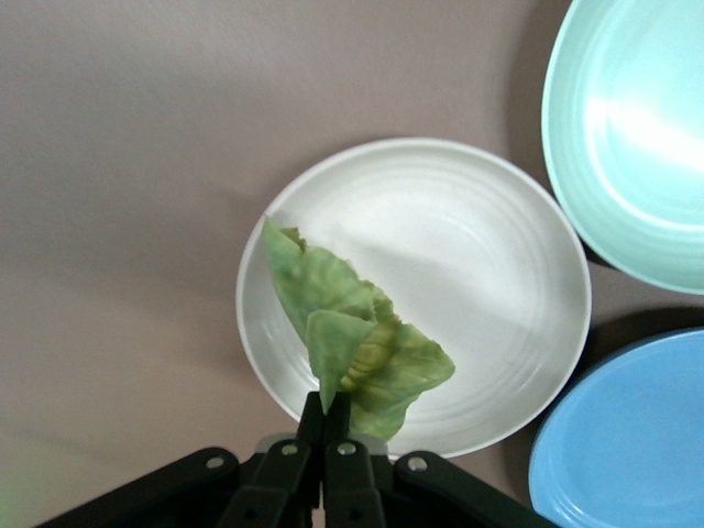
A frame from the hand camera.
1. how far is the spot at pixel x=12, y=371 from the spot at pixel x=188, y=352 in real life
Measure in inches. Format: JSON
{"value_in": 5.5}
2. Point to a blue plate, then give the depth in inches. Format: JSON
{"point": [627, 441], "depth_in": 11.0}
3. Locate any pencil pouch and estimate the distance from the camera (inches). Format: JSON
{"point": null, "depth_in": null}
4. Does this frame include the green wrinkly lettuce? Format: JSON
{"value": true}
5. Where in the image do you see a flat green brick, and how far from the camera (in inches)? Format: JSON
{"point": null, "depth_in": null}
